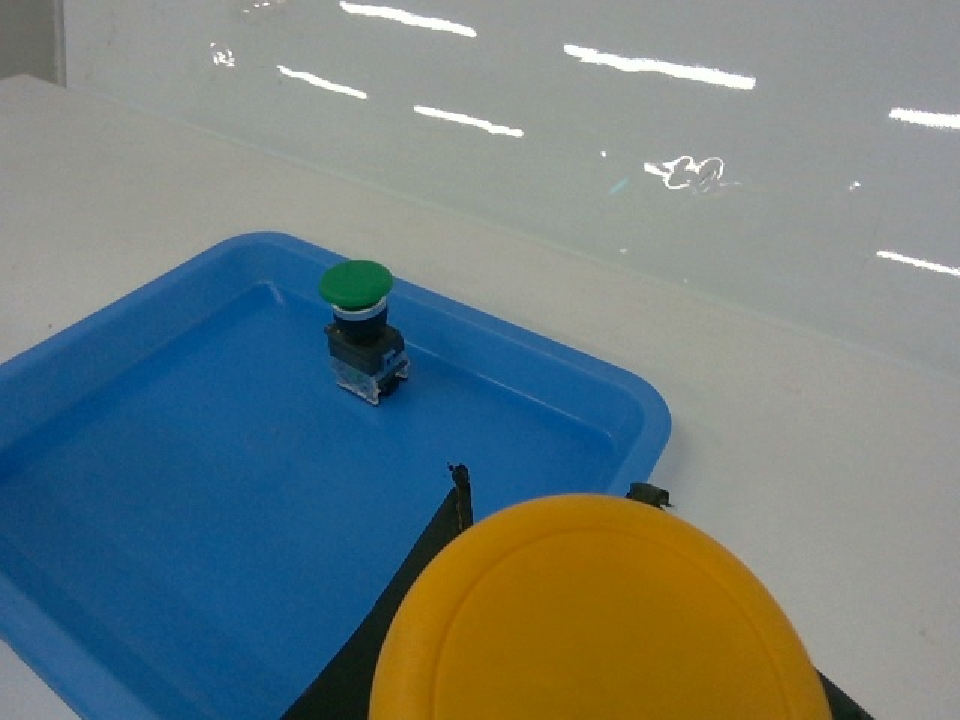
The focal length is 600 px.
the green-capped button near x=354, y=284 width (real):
0.037 metres.
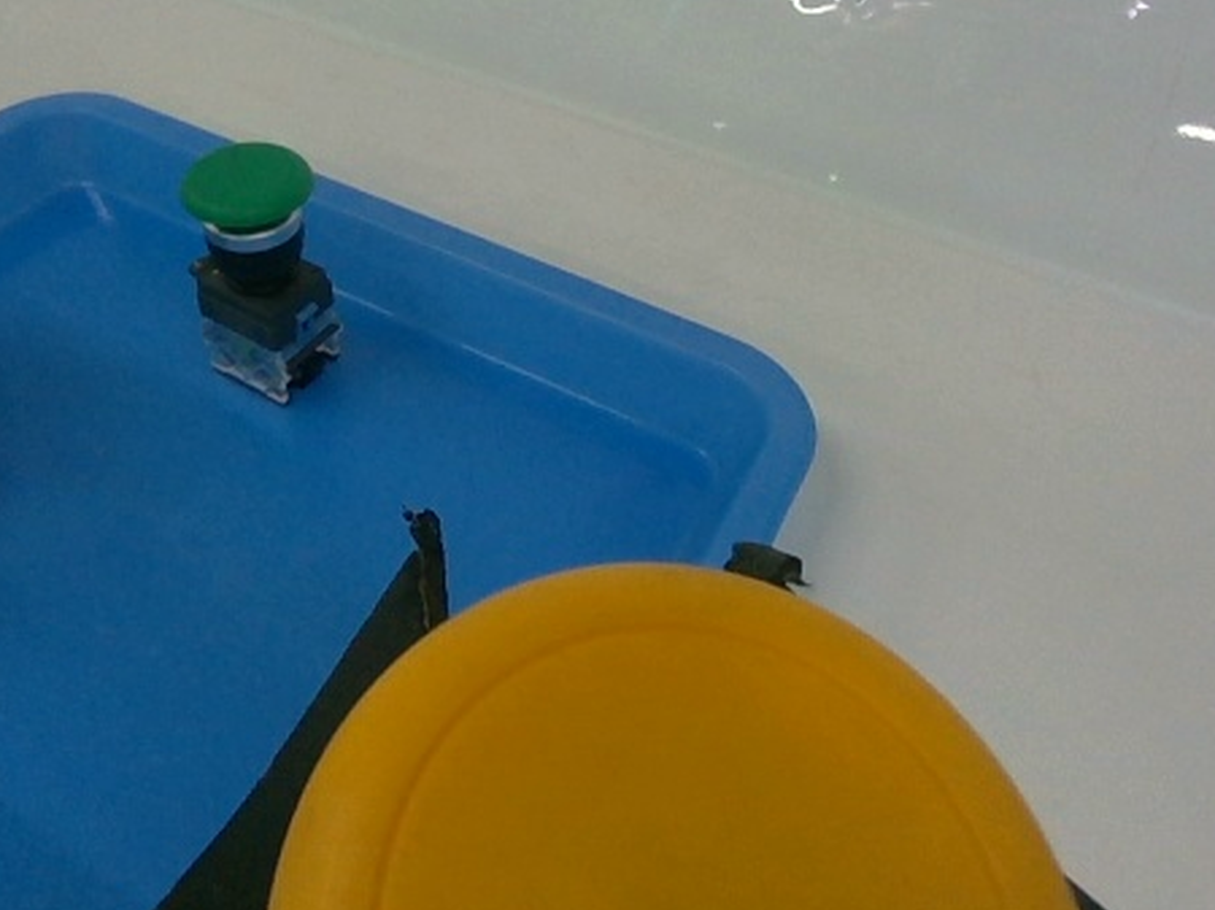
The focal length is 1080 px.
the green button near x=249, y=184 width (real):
0.037 metres.
